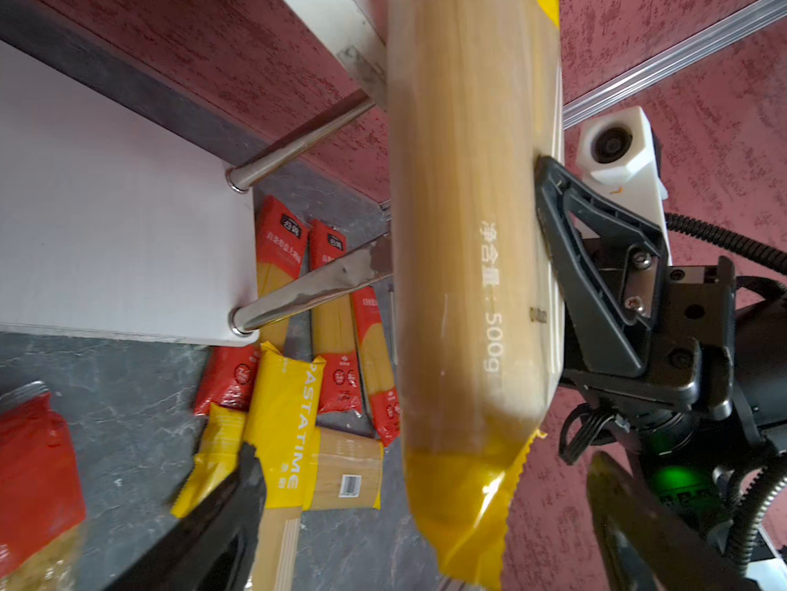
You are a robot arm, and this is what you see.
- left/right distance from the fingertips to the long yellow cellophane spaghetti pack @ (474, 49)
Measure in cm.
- Right: 1.5 cm
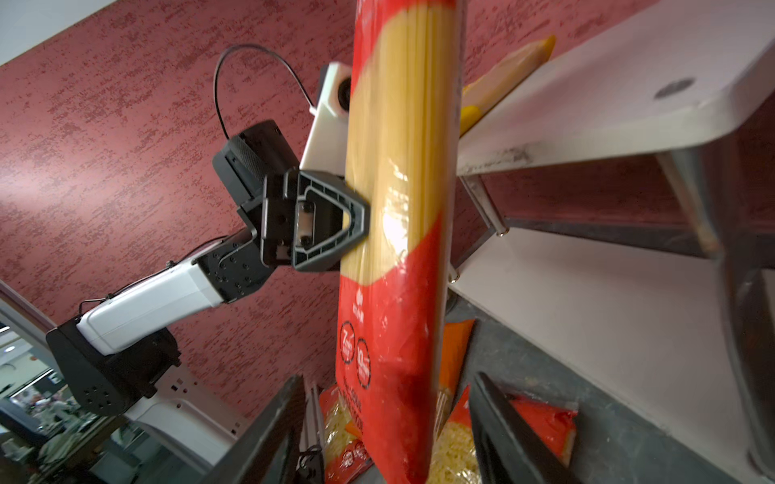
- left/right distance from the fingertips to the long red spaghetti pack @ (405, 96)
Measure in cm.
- Right: 1.0 cm
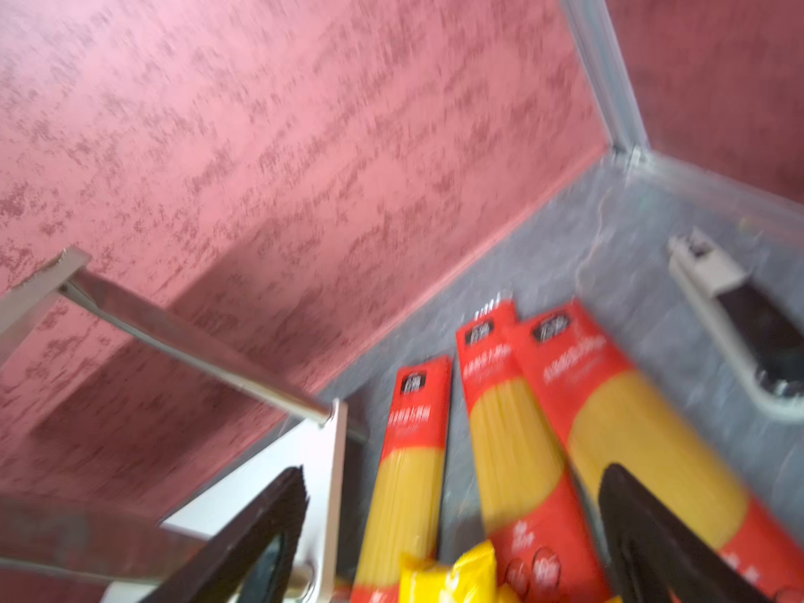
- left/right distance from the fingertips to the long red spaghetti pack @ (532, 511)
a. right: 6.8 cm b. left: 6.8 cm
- a
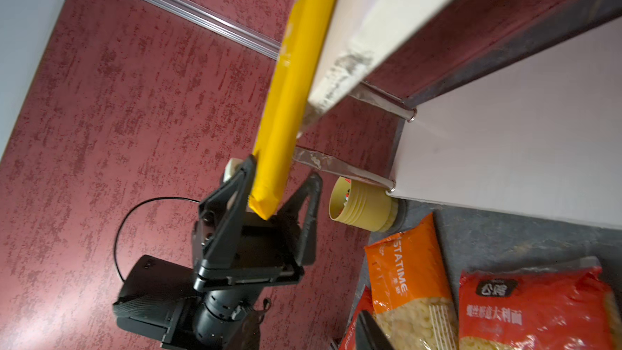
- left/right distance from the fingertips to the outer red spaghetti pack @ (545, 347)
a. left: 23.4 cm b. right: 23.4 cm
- b
